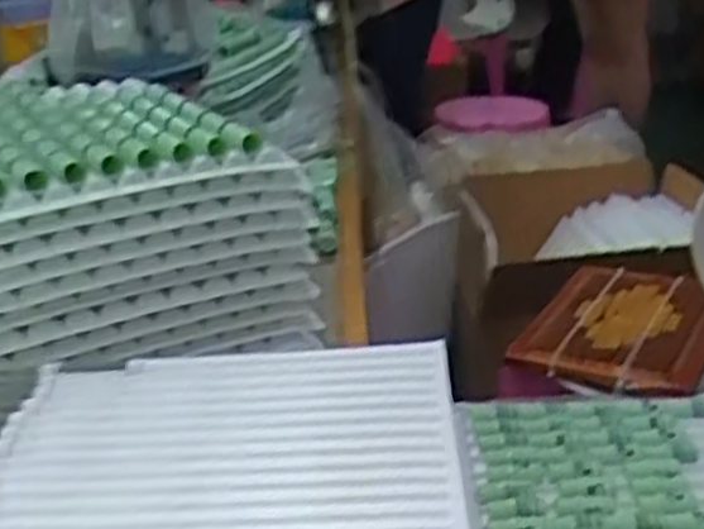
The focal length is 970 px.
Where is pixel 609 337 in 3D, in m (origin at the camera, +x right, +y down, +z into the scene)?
(0.360, 0.101, 1.350)

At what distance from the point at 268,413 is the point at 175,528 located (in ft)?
0.42

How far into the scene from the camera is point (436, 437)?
612 mm

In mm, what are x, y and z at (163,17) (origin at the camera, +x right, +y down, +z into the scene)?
(-218, -286, 1127)

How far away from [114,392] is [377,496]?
0.23 m

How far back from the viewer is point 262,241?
2.721 ft

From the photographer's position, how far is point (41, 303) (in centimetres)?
76.2

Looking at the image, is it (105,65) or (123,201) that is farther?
(105,65)

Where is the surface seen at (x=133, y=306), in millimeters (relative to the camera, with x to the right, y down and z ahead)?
(-179, 35, 797)

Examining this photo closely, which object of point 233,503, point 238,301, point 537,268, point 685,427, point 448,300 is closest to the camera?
point 233,503

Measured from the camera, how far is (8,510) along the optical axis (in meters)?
0.56

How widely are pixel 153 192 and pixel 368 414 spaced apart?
0.26 meters

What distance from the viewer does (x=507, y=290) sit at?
5.773ft

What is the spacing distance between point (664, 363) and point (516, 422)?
0.30 metres

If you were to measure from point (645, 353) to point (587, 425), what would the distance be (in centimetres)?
25.9

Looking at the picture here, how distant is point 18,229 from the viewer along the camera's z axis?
2.394 feet

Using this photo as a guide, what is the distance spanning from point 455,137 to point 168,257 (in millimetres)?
1662

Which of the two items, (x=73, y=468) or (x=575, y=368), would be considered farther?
(x=575, y=368)

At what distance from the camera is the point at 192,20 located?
123.0 centimetres

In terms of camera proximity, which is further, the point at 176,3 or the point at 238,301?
the point at 176,3

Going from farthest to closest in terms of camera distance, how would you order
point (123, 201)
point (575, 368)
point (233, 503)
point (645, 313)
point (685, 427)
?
point (645, 313), point (575, 368), point (685, 427), point (123, 201), point (233, 503)

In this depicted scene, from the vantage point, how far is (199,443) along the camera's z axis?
62.4 centimetres

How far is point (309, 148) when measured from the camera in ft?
5.04
